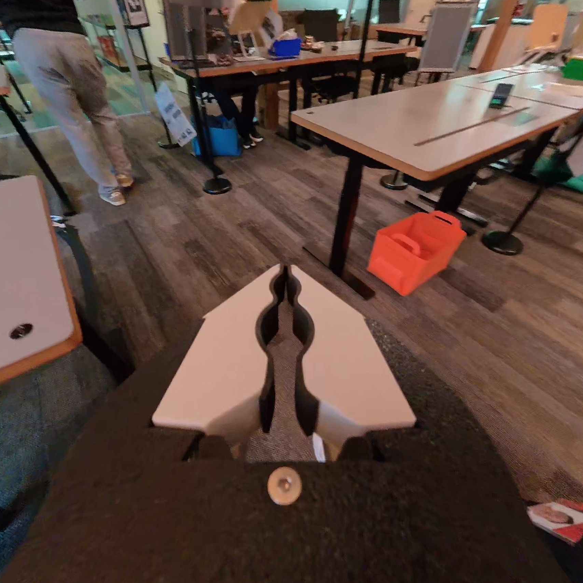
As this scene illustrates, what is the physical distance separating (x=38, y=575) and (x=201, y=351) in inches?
1.99

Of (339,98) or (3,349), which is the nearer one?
(3,349)

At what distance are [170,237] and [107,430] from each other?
6.630 feet

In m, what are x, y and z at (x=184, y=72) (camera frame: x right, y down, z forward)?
(-0.762, -1.565, 1.987)

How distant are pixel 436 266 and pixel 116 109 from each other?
182.03 inches

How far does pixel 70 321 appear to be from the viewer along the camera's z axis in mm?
498

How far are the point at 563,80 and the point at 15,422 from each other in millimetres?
3505

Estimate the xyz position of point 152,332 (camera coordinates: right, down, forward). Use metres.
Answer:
(-0.689, 0.206, 1.347)

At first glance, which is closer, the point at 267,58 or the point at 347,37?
the point at 267,58

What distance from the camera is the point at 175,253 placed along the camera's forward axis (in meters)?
1.770

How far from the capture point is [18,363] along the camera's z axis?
443 mm

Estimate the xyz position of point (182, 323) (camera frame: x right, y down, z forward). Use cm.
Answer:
(-55.9, 16.3, 139.3)

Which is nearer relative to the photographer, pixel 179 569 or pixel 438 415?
pixel 179 569

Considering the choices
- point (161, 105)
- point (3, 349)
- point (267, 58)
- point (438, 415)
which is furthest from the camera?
point (161, 105)

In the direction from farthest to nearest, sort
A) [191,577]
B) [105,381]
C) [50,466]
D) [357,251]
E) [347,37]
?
[347,37]
[357,251]
[105,381]
[50,466]
[191,577]

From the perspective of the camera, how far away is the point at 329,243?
1.880 metres

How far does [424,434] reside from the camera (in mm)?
62

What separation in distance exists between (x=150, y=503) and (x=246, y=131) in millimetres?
3389

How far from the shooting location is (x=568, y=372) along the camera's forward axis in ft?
4.151

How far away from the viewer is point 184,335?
89 mm

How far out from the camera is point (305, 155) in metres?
2.897

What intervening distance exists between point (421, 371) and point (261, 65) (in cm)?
267.7

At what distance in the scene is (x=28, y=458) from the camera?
961 mm
